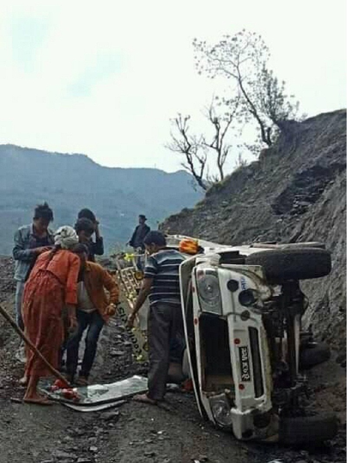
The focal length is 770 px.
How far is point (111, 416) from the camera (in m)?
6.234
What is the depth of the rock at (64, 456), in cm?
523.0
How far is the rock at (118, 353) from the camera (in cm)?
943.0
